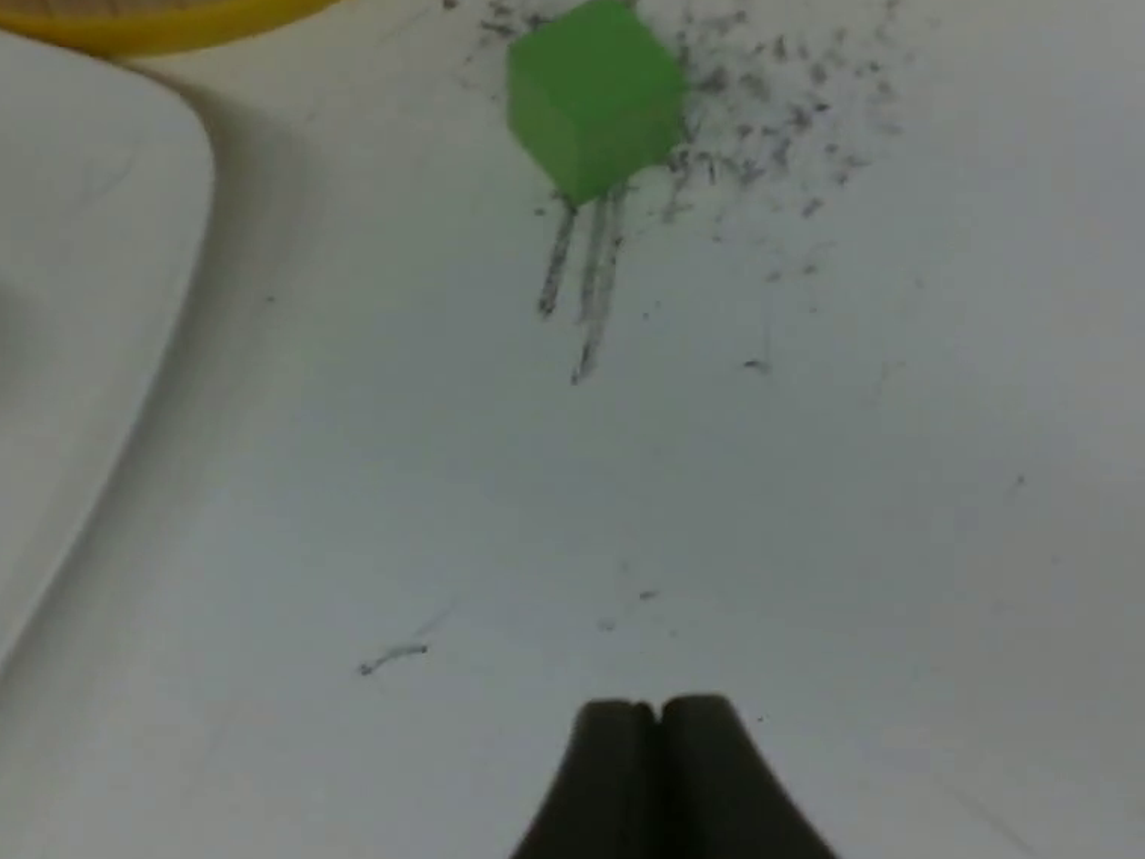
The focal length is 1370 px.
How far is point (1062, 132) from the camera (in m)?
0.392
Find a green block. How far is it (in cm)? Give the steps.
Pixel: (598, 86)
Edge pixels: (517, 139), (671, 56)
Size in the image = sqrt((671 - 517)^2 + (139 - 56)^2) = 175 px
Real size ≈ 4.8 cm
Distance = focal length * real size / size in the image = 1370 * 4.8 / 175 = 37.6 cm
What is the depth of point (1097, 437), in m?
0.353
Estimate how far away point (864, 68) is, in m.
0.399
